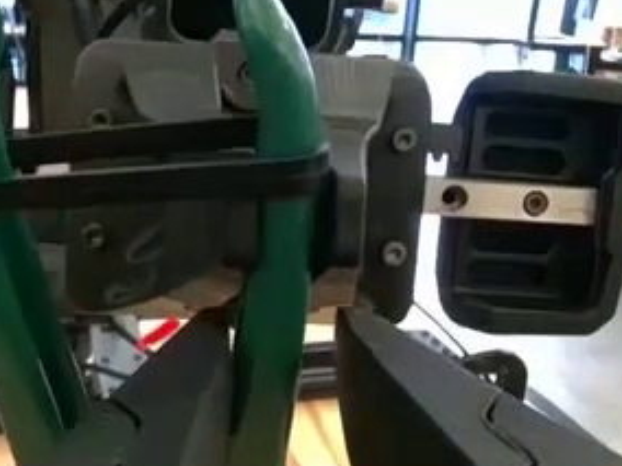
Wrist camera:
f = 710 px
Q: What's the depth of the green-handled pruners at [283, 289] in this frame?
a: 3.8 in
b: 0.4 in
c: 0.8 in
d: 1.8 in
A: a: 3.8 in
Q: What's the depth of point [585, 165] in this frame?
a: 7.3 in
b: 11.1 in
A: a: 7.3 in
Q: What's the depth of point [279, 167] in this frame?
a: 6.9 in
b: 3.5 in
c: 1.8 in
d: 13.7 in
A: b: 3.5 in
